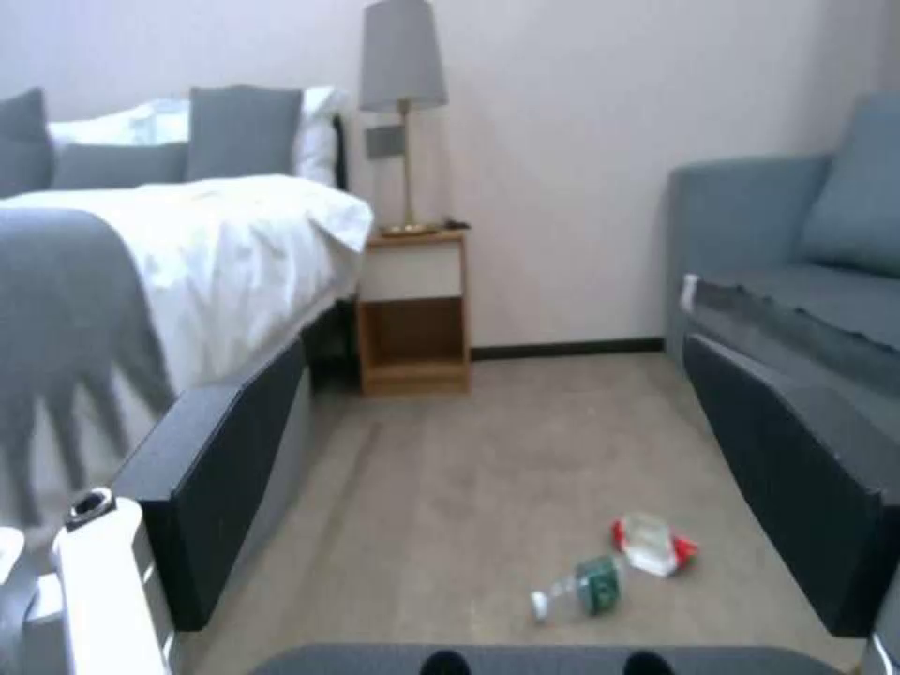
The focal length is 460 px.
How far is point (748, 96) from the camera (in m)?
1.76
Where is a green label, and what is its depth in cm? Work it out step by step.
Position in the image: (598, 575)
Edges: (579, 588), (617, 583)
Size in pixels = sqrt((617 - 579)^2 + (588 - 583)^2) = 38 px
Physical size: about 6.6 cm
Depth = focal length * physical size / size in pixels = 460 * 6.6 / 38 = 79.9 cm
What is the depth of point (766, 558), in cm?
87.3
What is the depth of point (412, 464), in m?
1.27
